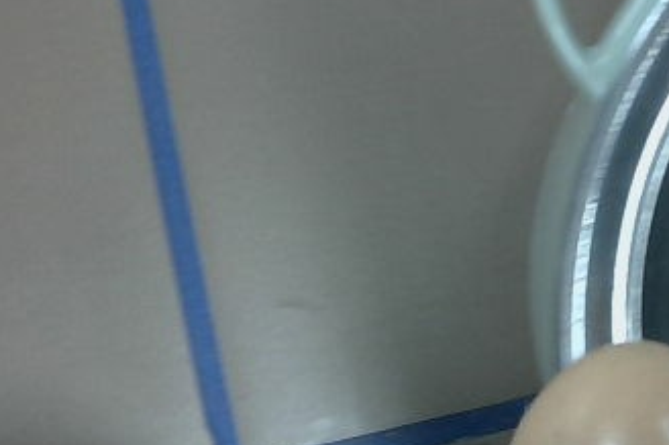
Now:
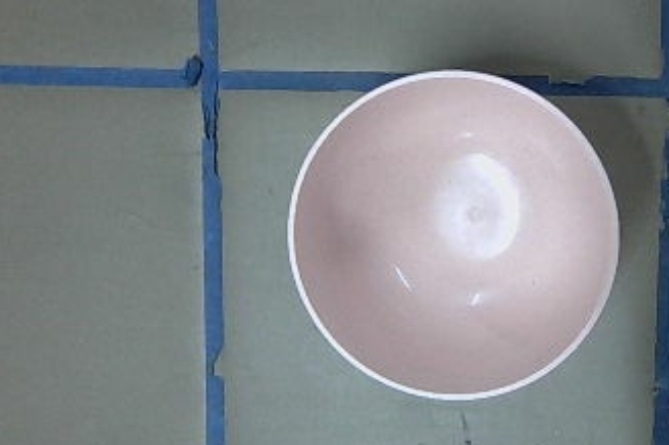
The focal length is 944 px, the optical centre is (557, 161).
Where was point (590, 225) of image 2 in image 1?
out of view
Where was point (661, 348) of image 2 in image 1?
out of view
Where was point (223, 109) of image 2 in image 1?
out of view
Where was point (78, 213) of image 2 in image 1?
out of view
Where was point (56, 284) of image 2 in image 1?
out of view
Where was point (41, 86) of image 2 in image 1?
out of view
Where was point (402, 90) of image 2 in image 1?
out of view
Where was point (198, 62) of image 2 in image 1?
out of view
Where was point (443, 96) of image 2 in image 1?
out of view
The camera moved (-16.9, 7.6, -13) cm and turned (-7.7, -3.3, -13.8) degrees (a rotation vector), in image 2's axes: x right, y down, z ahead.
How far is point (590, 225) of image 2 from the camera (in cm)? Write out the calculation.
Match in image 1: out of view, so can't triangulate
Estimated depth ≈ 44.6 cm
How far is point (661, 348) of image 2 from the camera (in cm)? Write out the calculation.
Match in image 1: out of view, so can't triangulate
Estimated depth ≈ 49.2 cm
